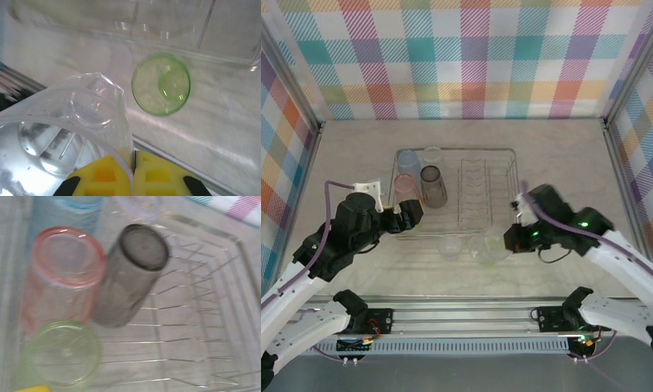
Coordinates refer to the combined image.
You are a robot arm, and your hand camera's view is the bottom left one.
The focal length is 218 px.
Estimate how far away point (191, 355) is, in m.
0.413
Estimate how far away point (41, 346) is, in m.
0.169
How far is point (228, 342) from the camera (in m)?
0.478
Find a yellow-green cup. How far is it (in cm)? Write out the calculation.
Position in the image: (63, 355)
Opposite edges: (30, 341), (89, 381)
Size in the image = √((89 − 30)² + (381 − 341)²) = 71 px
Real size ≈ 5.6 cm
Distance from the camera = focal length × real size ÷ size in the image = 218 × 5.6 ÷ 71 = 17.2 cm
